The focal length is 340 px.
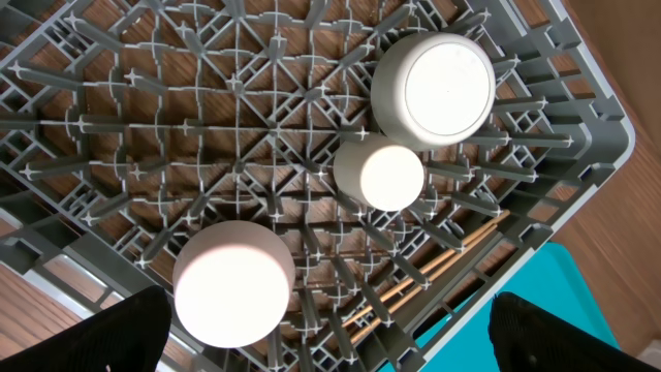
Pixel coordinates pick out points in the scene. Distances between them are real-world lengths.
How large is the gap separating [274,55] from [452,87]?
0.578ft

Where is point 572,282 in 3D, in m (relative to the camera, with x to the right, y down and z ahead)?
(0.357, 0.141, 0.492)

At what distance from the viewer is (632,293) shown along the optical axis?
1.716ft

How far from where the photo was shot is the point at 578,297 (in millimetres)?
500

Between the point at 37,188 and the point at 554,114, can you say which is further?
the point at 554,114

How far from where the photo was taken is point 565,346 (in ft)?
0.218

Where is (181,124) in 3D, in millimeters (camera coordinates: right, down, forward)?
(-157, -66, 348)

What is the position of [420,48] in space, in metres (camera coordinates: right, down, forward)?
(0.077, -0.122, 0.291)

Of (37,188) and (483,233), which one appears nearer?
(37,188)

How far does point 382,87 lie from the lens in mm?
316

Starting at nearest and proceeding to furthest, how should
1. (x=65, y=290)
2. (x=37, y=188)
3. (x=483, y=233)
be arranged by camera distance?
(x=65, y=290) → (x=37, y=188) → (x=483, y=233)

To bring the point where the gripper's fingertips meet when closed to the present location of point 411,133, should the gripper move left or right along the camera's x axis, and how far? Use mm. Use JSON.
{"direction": "right", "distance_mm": 74}

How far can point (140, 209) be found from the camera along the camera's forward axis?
0.353m

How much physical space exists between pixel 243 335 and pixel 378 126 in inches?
9.80

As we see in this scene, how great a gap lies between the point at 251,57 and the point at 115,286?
0.261m

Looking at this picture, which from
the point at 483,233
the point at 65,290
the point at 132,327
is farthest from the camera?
the point at 483,233

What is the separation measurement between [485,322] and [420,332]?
5.36 inches

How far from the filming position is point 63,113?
1.067 ft

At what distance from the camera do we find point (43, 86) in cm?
31.5

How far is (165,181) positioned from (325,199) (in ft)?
0.568

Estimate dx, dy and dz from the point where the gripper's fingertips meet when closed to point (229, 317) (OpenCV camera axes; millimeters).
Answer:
(-90, 82, 203)

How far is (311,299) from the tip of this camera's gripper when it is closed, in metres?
0.314

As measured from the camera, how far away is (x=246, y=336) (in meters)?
0.303

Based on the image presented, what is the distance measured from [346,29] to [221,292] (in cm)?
28.6

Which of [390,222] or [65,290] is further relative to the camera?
[390,222]

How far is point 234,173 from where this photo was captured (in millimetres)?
354

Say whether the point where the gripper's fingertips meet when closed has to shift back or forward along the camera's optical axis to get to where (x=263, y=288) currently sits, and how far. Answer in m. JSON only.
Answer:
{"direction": "forward", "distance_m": 0.205}
